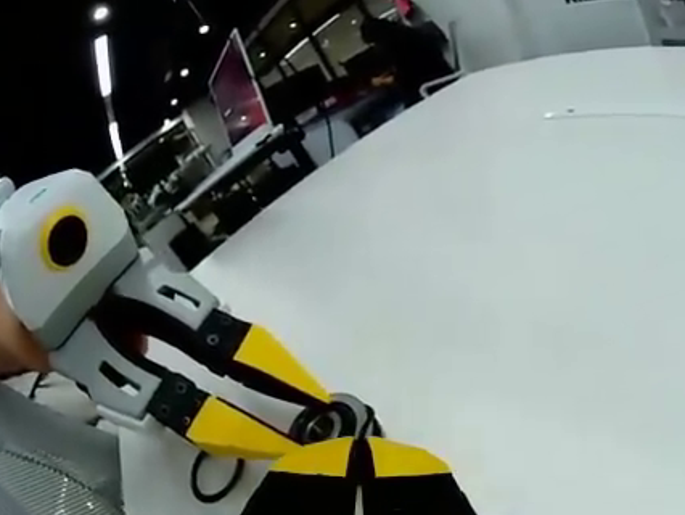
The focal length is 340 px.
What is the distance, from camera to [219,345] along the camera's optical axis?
144 mm

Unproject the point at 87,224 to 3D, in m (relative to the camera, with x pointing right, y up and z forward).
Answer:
(-0.115, 0.016, 0.121)

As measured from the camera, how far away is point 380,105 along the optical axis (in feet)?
6.25

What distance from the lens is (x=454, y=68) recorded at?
6.058ft

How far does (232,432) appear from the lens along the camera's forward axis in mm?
118

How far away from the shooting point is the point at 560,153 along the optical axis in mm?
258

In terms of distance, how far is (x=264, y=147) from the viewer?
2.128ft

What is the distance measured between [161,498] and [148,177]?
142.41 inches

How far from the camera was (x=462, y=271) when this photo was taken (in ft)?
0.67

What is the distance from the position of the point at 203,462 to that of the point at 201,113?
5299 mm

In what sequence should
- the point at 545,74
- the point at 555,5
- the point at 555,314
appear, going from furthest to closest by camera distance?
the point at 555,5 → the point at 545,74 → the point at 555,314

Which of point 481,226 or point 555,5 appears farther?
point 555,5

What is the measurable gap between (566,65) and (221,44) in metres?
4.40

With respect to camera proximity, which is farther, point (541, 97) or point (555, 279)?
point (541, 97)

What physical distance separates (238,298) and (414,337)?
221 millimetres

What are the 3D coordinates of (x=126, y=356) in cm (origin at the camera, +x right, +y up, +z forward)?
(-10.2, -4.5, 13.1)

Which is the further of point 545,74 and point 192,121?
point 192,121

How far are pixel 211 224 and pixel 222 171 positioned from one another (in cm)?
305.0

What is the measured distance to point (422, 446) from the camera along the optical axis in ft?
0.40

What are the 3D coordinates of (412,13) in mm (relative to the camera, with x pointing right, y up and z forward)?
(465, 1721, 1899)

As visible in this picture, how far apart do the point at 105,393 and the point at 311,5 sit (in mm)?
4194

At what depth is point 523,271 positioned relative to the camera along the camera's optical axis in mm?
175

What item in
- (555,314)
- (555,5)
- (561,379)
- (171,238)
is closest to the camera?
(561,379)
